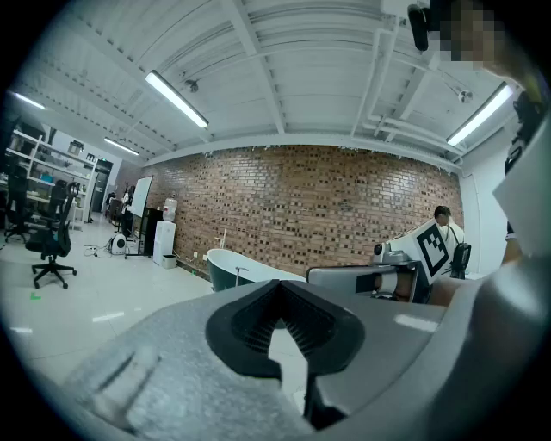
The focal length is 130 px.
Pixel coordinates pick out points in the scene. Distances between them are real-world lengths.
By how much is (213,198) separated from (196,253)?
1071 mm

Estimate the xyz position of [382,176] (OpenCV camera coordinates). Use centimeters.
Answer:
(153.4, -57.9, 154.3)

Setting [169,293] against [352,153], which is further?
[352,153]

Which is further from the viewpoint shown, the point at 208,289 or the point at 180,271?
the point at 180,271

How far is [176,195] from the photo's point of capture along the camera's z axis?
2540mm

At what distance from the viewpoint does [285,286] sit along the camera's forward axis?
100 mm

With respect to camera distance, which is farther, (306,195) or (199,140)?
(199,140)

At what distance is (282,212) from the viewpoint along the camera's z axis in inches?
72.64

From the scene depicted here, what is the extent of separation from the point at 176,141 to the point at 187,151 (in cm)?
66.7

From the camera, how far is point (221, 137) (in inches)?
97.20

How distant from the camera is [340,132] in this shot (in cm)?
182.4

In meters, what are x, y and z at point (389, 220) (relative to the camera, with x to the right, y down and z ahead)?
(1.525, 0.067, 1.442)

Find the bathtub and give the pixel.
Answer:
(230, 269)

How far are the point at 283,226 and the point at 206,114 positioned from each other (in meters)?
2.501

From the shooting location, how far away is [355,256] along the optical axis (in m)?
1.505

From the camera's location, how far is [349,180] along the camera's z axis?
5.471ft

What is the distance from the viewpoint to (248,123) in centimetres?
214.0

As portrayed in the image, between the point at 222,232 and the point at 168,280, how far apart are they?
3.871 feet
